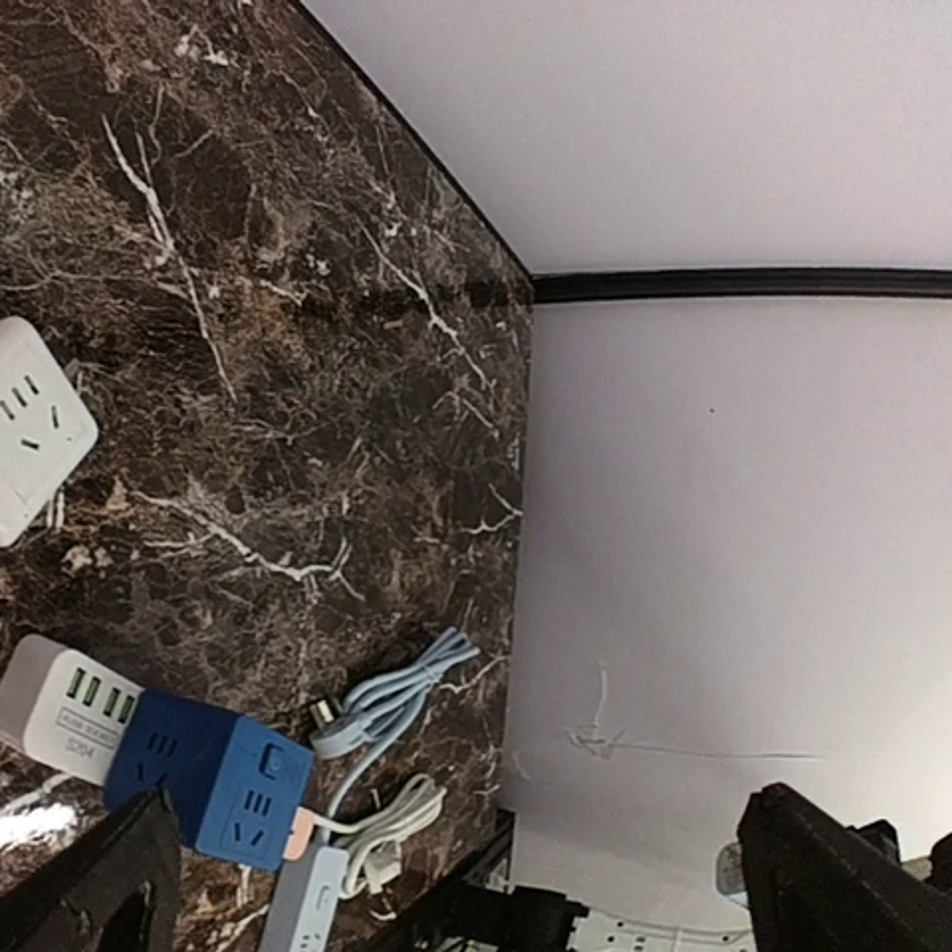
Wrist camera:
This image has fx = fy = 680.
the white power strip at pixel (304, 901) approach depth from the gripper tips: 17.0 cm
TCP lateral offset to the white power strip at pixel (304, 901): Left by 10.0 cm
the blue plug block left-right relation to gripper: Left
remaining stroke from the jaw tips to the blue plug block: 10.7 cm
